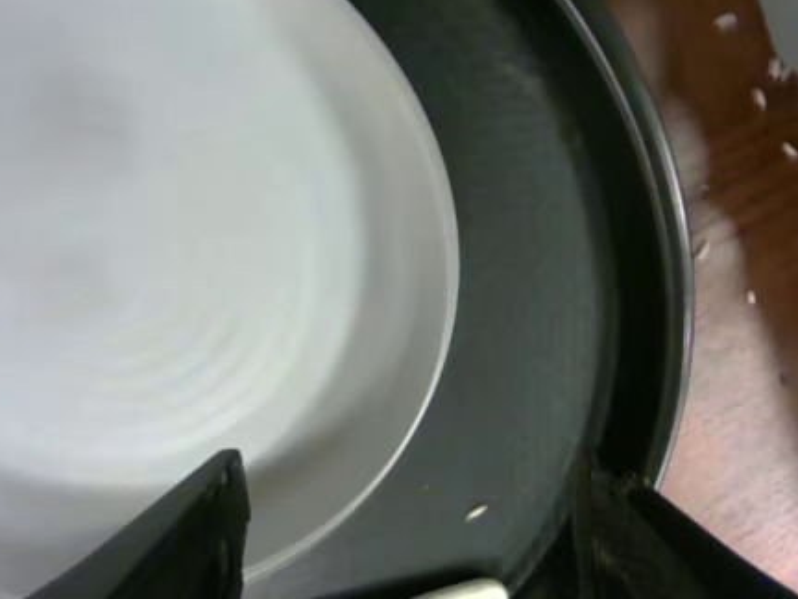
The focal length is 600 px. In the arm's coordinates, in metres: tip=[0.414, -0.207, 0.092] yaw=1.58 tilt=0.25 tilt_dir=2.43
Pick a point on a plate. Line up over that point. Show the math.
Plate: at (141, 237)
Going straight down, the gripper lands at: (363, 297)
Offset right in the picture ≈ -0.062 m
Offset up in the picture ≈ 0.021 m
Picture right, in the arm's axes = (cos(yaw), sin(yaw)) = (cos(1.58), sin(1.58)) = (-0.009, 1.000)
Picture up, in the arm's axes = (-sin(yaw), cos(yaw)) = (-1.000, -0.009)
Move = offset right × picture right + offset up × picture up = -0.062 × (-0.009, 1.000) + 0.021 × (-1.000, -0.009) = (-0.020, -0.062) m
Target = tip + move = (0.414, -0.207) + (-0.020, -0.062) = (0.394, -0.269) m
Length of the move = √((-0.020)² + (-0.062)²) = 0.065 m
Lined up already (within 0.02 m)? 0.065 ≥ 0.02, so no
